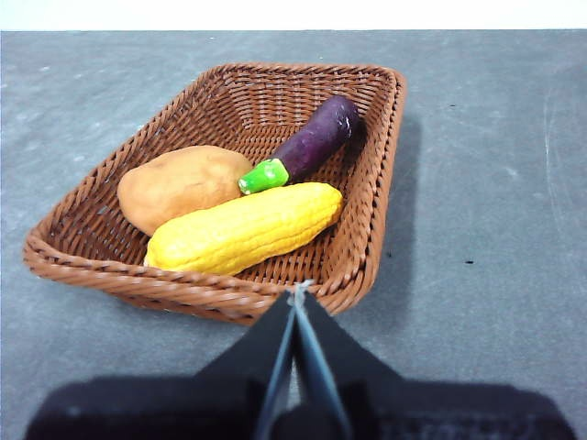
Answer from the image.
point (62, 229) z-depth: 23.6 centimeters
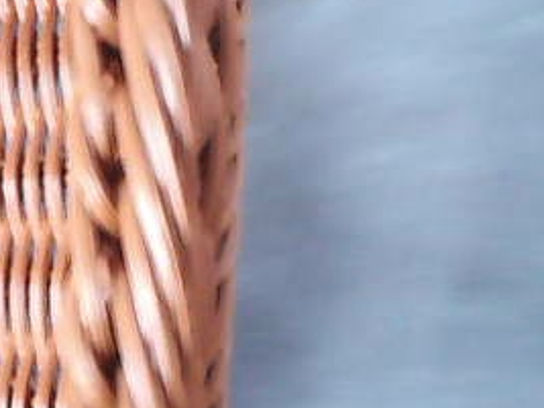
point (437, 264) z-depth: 22.1 centimeters
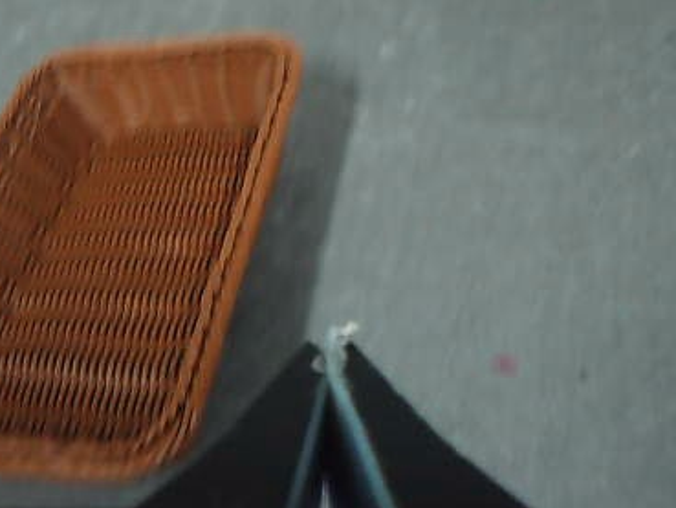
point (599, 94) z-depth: 49.7 centimeters
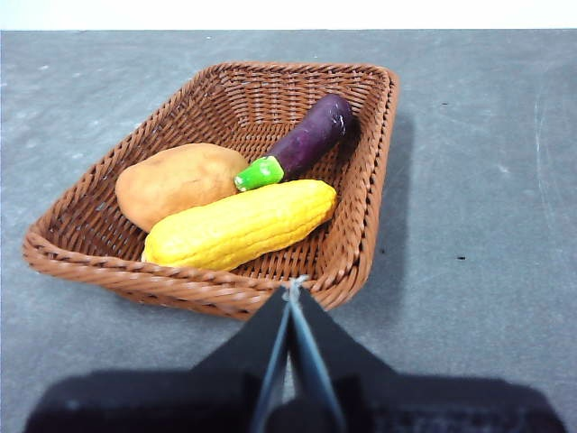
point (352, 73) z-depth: 38.1 centimeters
